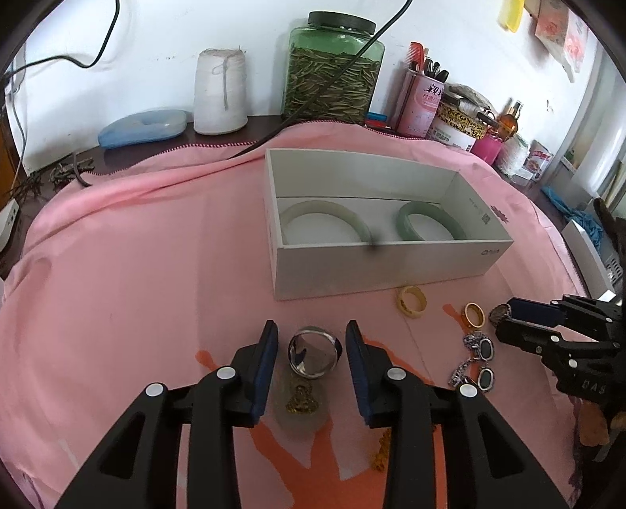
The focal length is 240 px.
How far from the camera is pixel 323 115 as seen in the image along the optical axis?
27.8 centimetres

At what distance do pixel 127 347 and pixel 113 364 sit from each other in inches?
0.59

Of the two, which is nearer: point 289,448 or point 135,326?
point 289,448

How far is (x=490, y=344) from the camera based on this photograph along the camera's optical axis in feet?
0.429

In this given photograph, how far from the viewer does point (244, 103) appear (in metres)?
0.266

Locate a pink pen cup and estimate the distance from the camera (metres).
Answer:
(420, 103), 0.300 metres

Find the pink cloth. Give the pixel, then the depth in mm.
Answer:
(133,282), 128 mm

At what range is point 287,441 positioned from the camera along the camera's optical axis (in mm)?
91

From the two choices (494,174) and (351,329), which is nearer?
(351,329)

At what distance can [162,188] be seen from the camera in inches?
7.23

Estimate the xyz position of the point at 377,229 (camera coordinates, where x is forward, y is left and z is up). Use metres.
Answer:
(0.190, -0.052, 0.020)

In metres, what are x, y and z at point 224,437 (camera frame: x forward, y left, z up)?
(0.047, 0.023, -0.047)

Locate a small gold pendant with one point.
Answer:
[300, 400]

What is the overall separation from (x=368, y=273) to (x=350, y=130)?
21.0 centimetres

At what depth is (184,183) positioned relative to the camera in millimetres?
189

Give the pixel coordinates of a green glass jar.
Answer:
(331, 70)

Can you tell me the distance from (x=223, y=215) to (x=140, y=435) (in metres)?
0.155

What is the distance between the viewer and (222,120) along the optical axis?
257 millimetres

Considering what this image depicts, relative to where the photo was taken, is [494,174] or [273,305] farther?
[494,174]

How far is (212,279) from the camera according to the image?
14.0 cm

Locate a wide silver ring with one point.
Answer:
(314, 352)

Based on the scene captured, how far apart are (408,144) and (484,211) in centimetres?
18.0
